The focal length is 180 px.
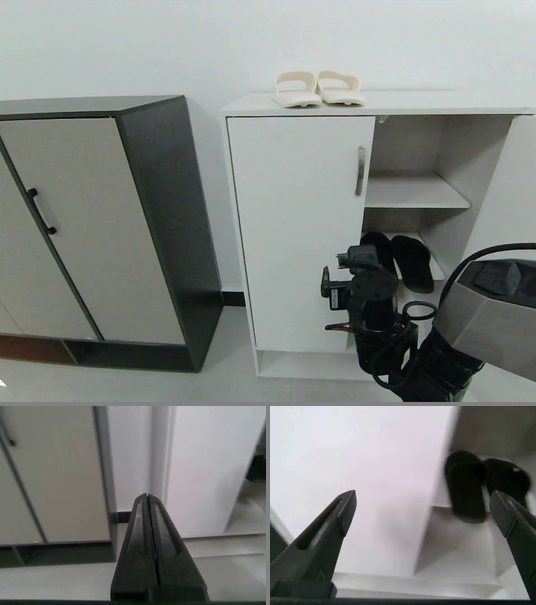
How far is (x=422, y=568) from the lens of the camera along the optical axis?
571 mm

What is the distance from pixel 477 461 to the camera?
457 mm

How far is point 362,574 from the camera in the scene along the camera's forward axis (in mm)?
420

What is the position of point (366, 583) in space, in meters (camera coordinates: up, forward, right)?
(-0.195, 0.453, -0.089)

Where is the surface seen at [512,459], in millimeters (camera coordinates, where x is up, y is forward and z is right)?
(136, 517, 327)

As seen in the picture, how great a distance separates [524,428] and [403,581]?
1.627 feet

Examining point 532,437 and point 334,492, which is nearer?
point 334,492

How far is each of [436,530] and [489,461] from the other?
0.301m

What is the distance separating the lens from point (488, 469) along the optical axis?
45.5 centimetres

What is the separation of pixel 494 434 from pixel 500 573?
1.382ft

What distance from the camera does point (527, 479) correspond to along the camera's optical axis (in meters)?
0.421

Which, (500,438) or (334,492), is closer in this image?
(334,492)

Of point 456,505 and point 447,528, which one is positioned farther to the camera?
point 447,528

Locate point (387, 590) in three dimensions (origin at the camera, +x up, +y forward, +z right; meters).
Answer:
(-0.228, 0.482, -0.041)

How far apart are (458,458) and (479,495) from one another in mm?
118

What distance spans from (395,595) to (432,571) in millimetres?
141

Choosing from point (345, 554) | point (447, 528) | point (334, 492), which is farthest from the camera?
point (447, 528)

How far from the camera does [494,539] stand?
2.023 ft

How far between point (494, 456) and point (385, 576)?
0.451 meters

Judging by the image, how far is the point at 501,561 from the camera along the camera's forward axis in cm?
56.8

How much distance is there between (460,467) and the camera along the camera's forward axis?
1.513ft

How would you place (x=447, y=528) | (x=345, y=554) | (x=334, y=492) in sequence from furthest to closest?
(x=447, y=528), (x=345, y=554), (x=334, y=492)

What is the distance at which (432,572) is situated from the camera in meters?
0.571
